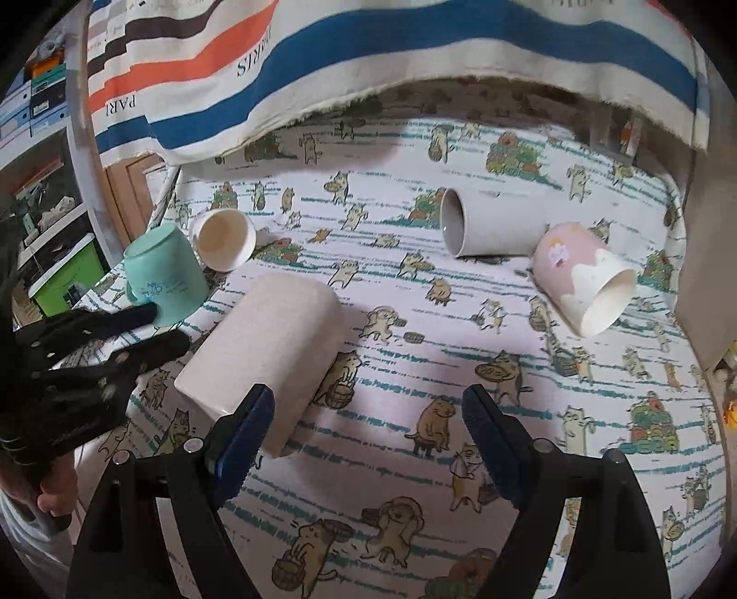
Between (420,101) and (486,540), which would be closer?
(486,540)

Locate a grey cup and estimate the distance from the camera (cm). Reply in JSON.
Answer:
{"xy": [483, 226], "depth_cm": 26.9}

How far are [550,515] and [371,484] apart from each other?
0.12 m

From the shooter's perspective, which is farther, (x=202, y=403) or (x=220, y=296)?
(x=220, y=296)

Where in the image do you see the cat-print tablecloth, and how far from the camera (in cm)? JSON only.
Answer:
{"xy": [414, 369], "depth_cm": 20.5}

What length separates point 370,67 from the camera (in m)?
0.22

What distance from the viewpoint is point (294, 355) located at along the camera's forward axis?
5.90 inches

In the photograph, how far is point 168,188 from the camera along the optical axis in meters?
0.44

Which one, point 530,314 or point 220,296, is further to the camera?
point 220,296

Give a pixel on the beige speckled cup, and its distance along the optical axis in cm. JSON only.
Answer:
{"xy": [267, 350], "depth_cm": 14.4}

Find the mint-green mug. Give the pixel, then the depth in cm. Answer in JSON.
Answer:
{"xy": [161, 277], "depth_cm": 22.8}

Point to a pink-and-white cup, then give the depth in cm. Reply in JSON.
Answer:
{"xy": [580, 277], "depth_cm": 19.0}

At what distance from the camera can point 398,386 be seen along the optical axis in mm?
195

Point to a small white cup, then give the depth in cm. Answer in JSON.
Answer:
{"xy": [223, 244], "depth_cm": 31.8}

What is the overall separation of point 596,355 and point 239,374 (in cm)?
28.6

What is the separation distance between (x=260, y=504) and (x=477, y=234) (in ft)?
0.99

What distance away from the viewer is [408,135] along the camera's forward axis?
32.7cm

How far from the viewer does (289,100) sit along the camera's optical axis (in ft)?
0.82

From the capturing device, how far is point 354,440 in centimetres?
16.6

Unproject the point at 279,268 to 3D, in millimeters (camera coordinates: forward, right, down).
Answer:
(325, -107, -52)

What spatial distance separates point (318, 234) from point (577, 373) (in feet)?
1.16

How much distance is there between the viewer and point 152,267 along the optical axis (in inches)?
8.57

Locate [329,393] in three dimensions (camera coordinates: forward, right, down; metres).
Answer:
(0.194, -0.028, 0.058)
